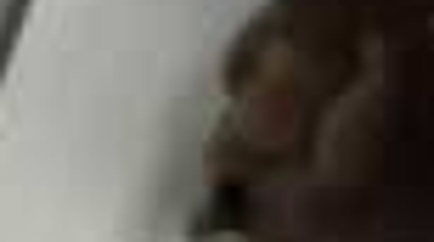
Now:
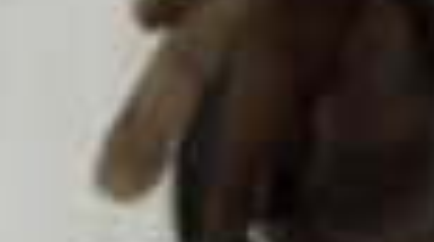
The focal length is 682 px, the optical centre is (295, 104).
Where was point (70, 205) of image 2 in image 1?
out of view
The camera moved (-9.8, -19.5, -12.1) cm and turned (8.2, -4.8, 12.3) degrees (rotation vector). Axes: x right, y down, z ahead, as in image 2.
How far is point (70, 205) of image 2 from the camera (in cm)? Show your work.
In image 1: out of view, so can't triangulate
Depth by eye ≈ 28.0 cm
